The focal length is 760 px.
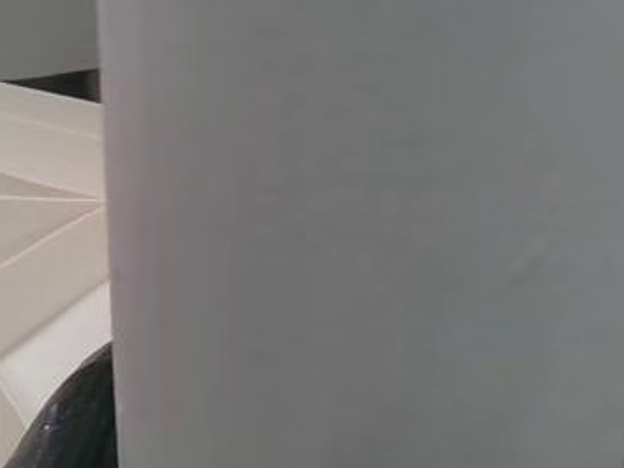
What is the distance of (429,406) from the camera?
0.052 m

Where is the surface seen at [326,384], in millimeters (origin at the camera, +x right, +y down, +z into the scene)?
(1, 10, 51)

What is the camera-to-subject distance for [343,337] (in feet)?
0.169

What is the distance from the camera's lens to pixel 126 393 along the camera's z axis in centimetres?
5.6

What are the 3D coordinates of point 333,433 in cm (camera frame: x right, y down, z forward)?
(0.1, 1.4, 5.1)

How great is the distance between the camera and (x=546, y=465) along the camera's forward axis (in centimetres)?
5.4

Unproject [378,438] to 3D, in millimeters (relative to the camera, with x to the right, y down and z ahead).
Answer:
(4, 14, 52)

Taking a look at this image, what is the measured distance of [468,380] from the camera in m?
0.053

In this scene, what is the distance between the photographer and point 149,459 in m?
0.054

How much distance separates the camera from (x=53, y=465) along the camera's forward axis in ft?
0.197

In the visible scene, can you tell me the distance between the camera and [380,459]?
0.169ft

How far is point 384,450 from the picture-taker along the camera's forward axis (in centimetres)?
5.2
